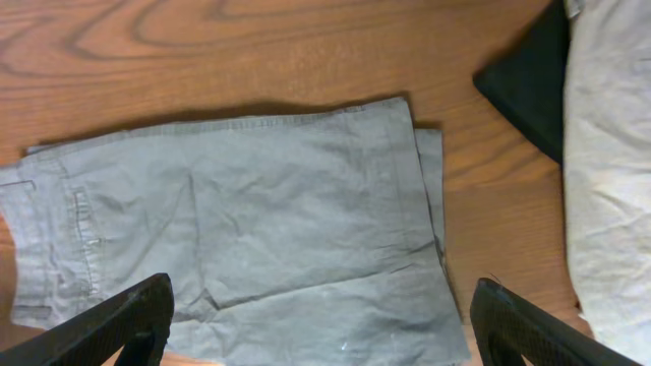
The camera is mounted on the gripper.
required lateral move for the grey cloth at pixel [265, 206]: Left
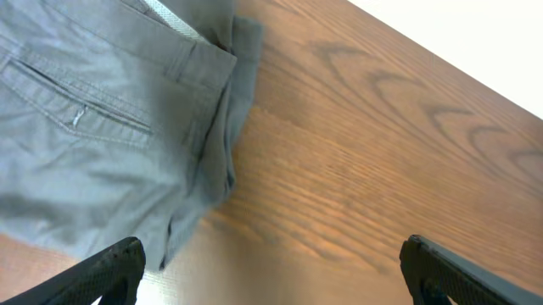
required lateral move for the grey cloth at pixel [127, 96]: Left
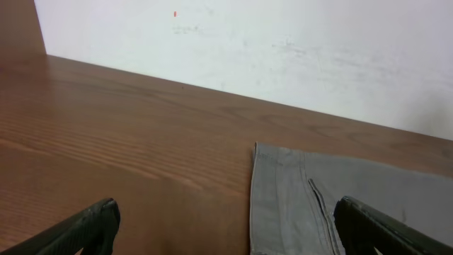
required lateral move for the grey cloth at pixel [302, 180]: Right
